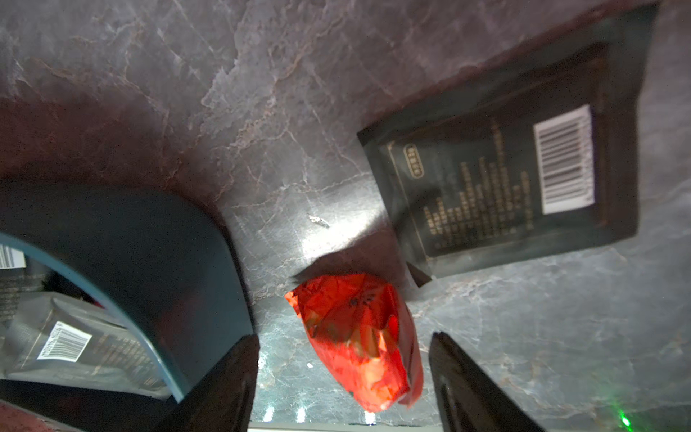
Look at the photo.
Where does the black packet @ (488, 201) lie, in mm, relative to the point between the gripper's closed fingertips? Use camera axes x right, y up, z backward. (60, 55, -5)
Assuming the axes x right, y up, z backward, what is the location of the white barcode label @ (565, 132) in mm relative to the camera? (78, 26, -85)
